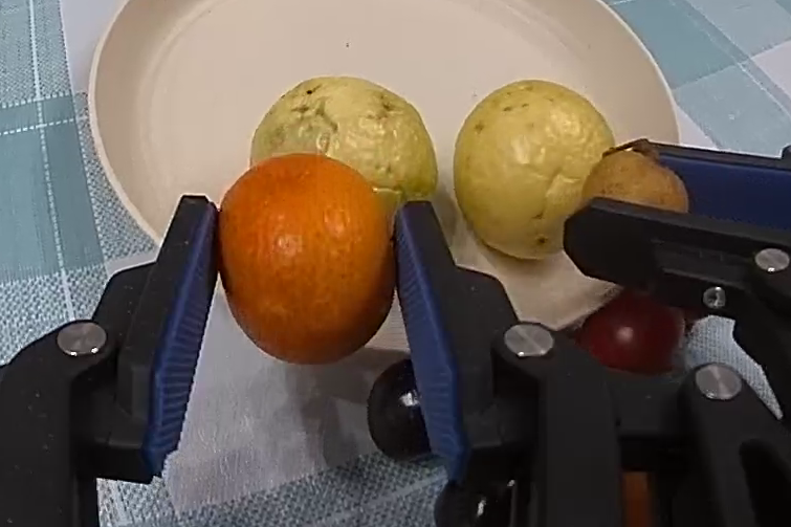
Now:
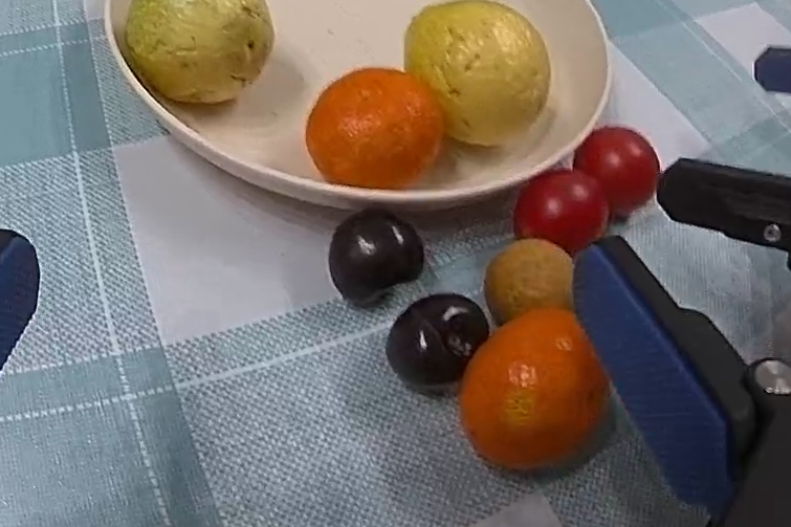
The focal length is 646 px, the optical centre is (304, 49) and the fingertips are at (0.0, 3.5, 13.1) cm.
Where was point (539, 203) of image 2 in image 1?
[607, 330]
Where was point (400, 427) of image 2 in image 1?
out of view
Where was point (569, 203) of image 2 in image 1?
[643, 330]
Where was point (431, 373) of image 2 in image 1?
out of view
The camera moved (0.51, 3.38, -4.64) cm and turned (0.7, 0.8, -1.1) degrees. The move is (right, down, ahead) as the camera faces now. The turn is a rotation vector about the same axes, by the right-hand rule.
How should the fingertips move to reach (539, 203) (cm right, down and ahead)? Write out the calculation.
Match in image 1: (607, 330)
Lens distortion: too large to triangulate
Depth ≈ 20.6 cm
Right of the camera ≈ 8.0 cm
Down from the camera ≈ 5.3 cm
Offset = (right, down, depth) - fingertips = (8.0, 5.3, 20.6) - (0.0, 3.5, 13.1) = (8.0, 1.8, 7.5) cm
Is that point where the fingertips would close? no
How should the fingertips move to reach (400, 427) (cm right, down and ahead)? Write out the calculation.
Match in image 1: out of view, so can't triangulate
Depth ≈ 16.6 cm
Right of the camera ≈ 2.9 cm
Down from the camera ≈ 11.2 cm
Offset = (right, down, depth) - fingertips = (2.9, 11.2, 16.6) - (0.0, 3.5, 13.1) = (2.9, 7.7, 3.5) cm
Is that point where the fingertips would close? no
